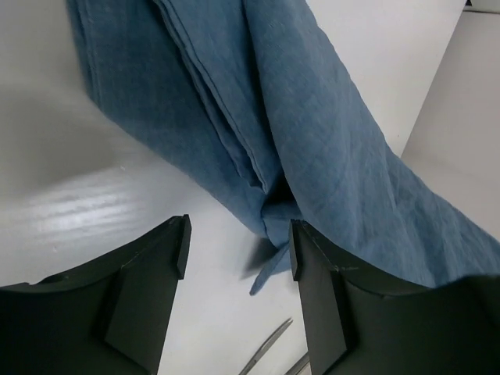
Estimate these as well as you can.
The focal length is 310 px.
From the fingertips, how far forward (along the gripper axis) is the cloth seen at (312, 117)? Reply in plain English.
Around 4.2 centimetres forward.
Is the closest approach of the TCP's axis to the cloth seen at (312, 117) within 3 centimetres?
No
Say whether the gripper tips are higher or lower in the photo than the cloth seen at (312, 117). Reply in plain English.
The gripper tips are lower in the photo.
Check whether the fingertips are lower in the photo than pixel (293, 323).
No.
